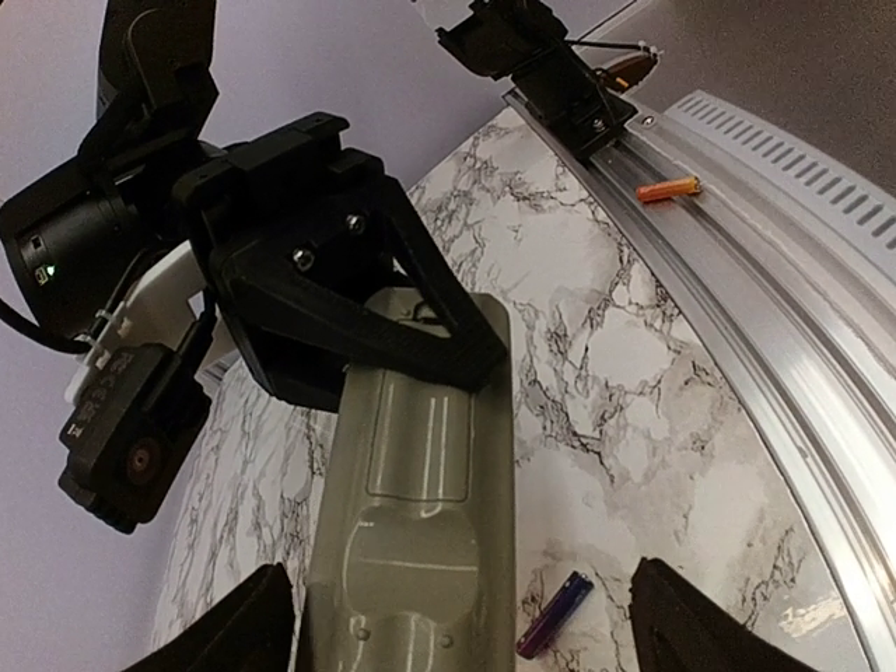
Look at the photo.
Sideways and up-down adjustment to point the claw at the dark blue battery (centimeters)? Round it. Number only. Positive means right and down.
[4, 8]
What depth does the camera see the dark blue battery at (centimeters)? Round it. Number only.
17
